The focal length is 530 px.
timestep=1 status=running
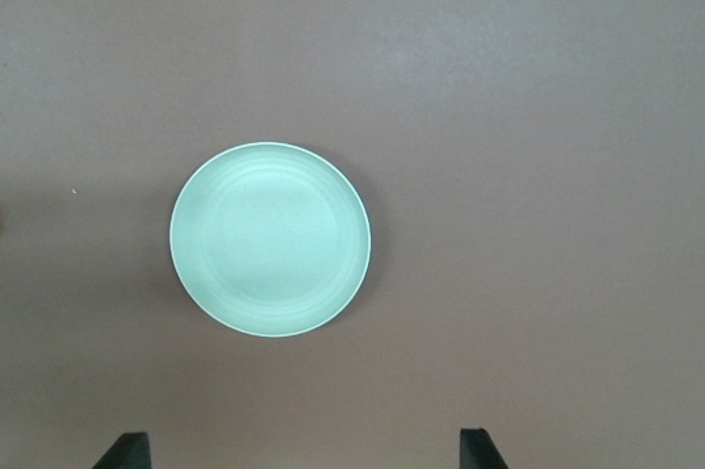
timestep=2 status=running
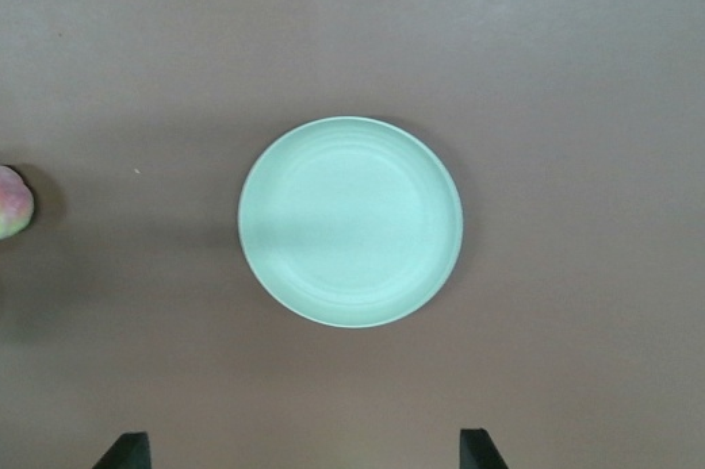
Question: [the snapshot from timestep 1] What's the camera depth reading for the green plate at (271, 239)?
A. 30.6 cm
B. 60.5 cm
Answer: B.

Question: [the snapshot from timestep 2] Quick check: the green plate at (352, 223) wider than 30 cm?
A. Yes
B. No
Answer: B.

